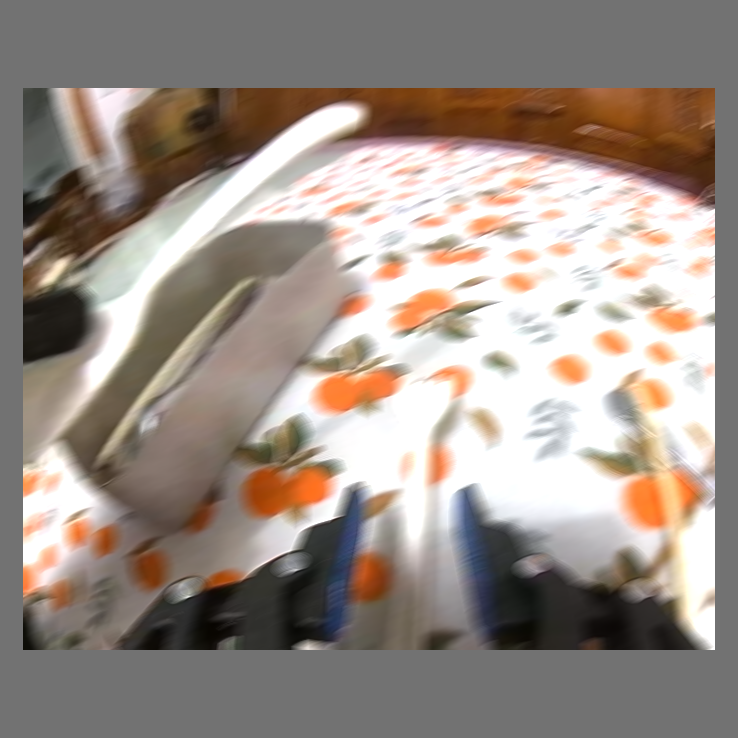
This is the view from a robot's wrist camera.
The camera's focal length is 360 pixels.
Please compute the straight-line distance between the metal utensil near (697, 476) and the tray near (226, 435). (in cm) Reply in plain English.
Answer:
They're about 23.8cm apart.
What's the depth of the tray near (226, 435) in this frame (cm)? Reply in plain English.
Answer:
It's roughly 17.1cm from the lens.
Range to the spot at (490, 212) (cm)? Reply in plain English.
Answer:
About 31.6cm from the camera.
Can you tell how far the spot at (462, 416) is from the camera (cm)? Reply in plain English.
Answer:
Roughly 16.8cm from the viewpoint.
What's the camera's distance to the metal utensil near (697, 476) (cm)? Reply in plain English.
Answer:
I'd estimate 11.1cm.
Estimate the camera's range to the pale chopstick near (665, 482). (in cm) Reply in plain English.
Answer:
Estimated at 11.4cm.
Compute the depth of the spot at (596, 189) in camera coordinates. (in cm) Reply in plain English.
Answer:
The camera is 34.6cm from the spot at (596, 189).
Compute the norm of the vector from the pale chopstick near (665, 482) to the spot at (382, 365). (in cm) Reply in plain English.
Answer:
Straight line: 16.1cm.
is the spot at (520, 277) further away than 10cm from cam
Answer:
Yep
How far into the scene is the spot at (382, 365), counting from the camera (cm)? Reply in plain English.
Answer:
Depth: 20.1cm.
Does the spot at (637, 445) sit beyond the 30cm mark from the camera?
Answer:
Nope
